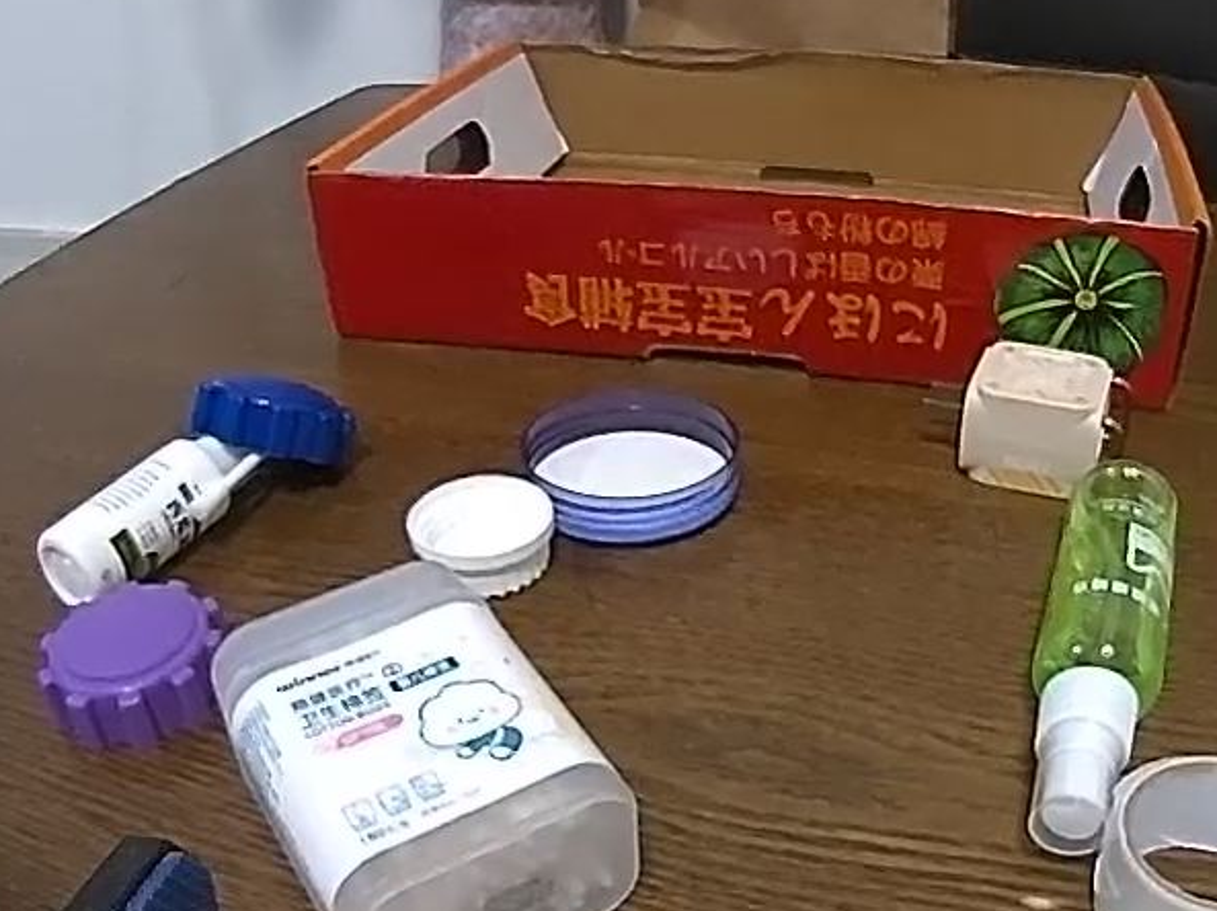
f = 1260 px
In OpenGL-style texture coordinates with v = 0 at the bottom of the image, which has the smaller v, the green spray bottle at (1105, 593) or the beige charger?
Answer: the green spray bottle
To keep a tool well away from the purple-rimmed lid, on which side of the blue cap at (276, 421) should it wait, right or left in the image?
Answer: left
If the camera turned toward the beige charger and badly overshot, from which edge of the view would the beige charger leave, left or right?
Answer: left
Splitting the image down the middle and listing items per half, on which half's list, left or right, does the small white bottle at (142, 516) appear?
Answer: left
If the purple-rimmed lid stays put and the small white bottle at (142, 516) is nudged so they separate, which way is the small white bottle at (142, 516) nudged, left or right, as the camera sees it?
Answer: left
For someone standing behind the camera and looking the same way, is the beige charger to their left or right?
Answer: right
